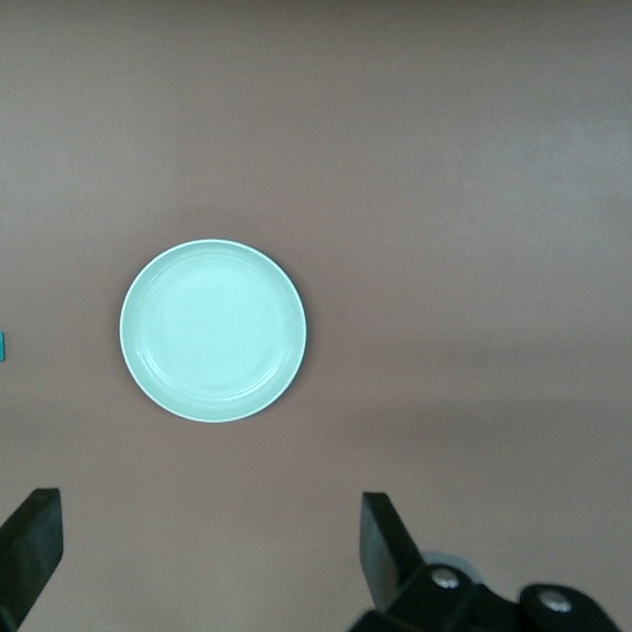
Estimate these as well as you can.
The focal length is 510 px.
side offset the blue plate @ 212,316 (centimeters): left: 2.6
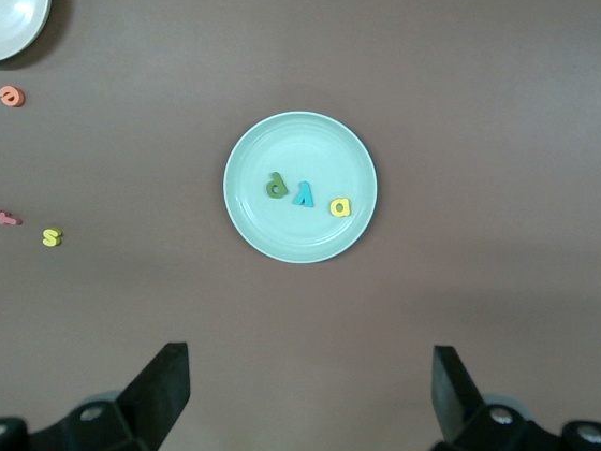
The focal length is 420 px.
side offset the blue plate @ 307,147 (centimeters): left: 3.1
